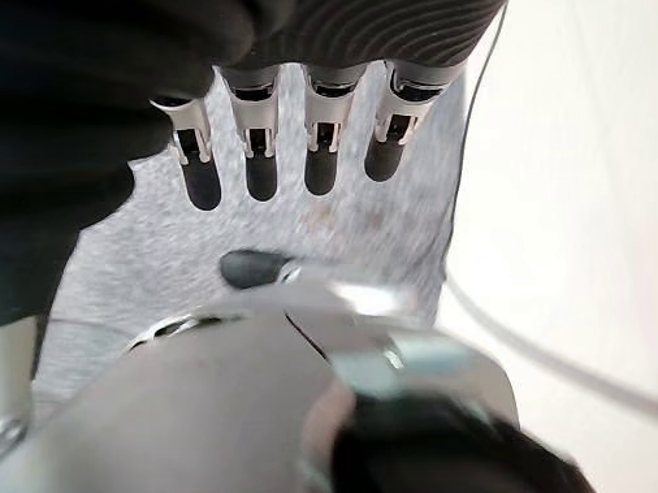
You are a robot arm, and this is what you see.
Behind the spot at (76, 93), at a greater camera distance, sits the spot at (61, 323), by 520 mm.
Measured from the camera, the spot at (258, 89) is 149 mm away.
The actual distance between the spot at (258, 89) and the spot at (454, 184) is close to 577 mm.
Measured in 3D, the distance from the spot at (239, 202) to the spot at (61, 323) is 321 mm.
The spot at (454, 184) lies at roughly 682 mm from the camera.
